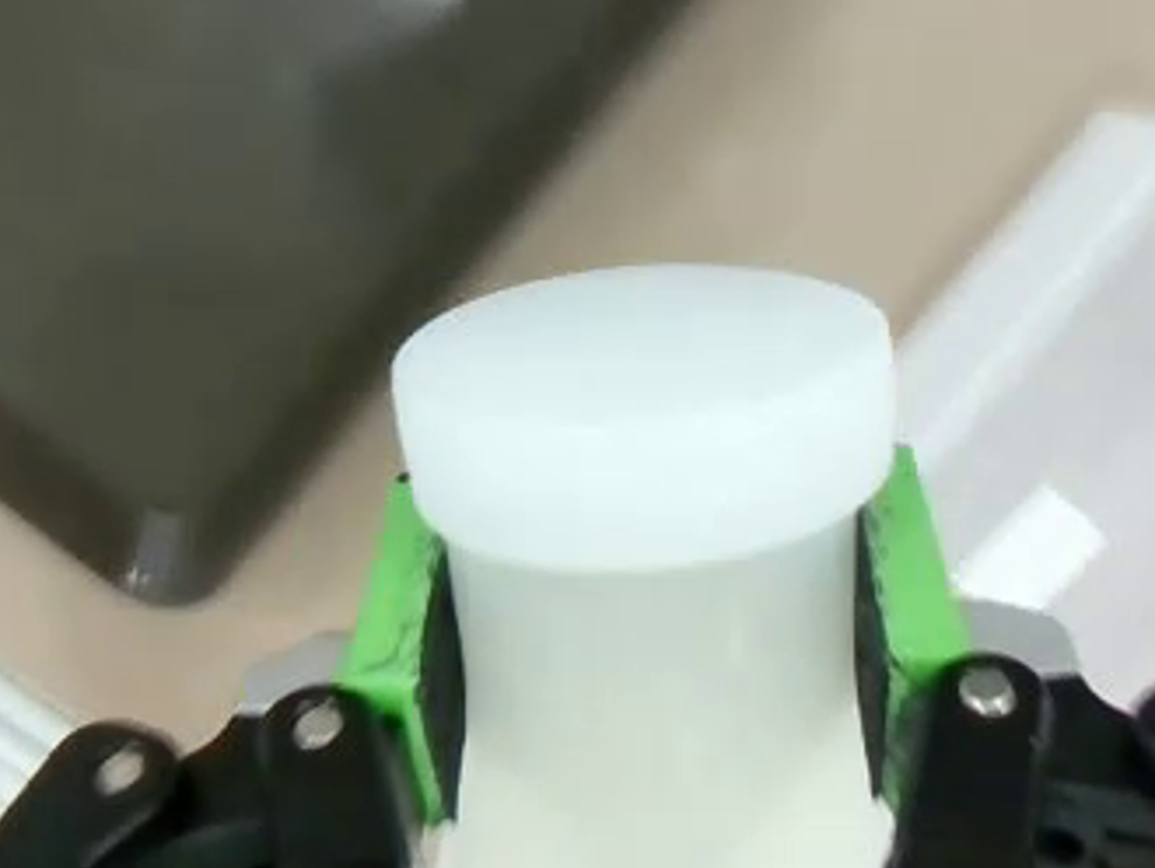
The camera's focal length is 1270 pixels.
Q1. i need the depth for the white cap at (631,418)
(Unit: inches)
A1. 4.3 in

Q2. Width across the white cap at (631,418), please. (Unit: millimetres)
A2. 48 mm

